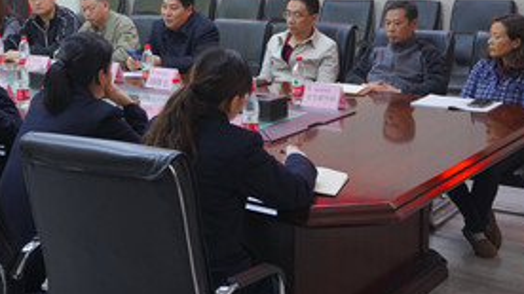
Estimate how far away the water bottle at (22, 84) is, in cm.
404.3
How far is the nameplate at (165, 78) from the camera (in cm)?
453.7
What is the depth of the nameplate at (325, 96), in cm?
403.5
